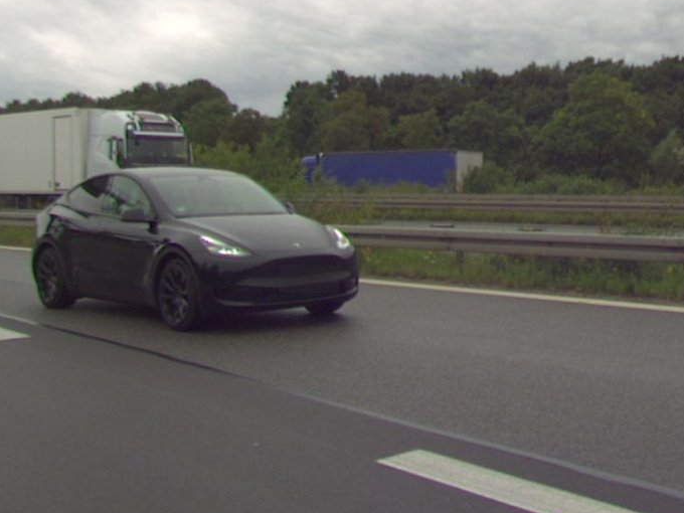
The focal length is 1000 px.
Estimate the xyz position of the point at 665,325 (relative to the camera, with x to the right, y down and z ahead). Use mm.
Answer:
(3203, 690, 9643)

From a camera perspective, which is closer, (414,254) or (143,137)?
(414,254)

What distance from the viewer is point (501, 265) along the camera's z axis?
1445 centimetres

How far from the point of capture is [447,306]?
467 inches

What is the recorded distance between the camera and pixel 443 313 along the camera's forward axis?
36.1 ft

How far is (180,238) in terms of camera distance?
12220 millimetres

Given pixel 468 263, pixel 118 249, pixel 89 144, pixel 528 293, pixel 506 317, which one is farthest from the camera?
pixel 89 144

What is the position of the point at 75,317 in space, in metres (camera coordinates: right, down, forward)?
(-2.81, 0.62, 11.94)

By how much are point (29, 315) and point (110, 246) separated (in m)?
1.23

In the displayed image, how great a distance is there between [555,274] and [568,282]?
36 centimetres

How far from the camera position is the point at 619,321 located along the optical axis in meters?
10.1

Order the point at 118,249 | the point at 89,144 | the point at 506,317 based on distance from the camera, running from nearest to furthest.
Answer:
the point at 506,317, the point at 118,249, the point at 89,144

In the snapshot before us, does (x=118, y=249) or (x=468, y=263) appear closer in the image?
(x=118, y=249)

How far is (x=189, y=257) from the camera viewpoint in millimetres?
12057

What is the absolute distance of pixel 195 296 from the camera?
42.3 ft

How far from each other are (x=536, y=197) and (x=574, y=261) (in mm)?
19645

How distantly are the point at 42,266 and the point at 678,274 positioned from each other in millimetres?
7654

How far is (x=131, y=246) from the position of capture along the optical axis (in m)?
12.0

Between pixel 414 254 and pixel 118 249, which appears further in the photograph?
pixel 414 254

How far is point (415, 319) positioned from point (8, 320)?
448 cm

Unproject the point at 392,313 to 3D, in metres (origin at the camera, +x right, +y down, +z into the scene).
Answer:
(0.60, 0.62, 11.37)

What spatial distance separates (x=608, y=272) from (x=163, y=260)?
17.6 feet

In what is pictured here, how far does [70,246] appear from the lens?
1254 centimetres
